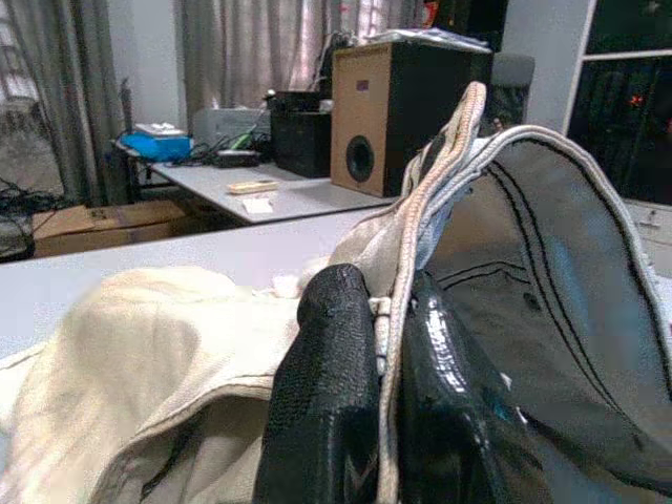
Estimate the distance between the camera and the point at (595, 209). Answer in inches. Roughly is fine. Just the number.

4

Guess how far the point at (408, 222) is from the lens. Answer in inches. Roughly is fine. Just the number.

3

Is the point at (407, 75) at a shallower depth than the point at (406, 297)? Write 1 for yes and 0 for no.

0

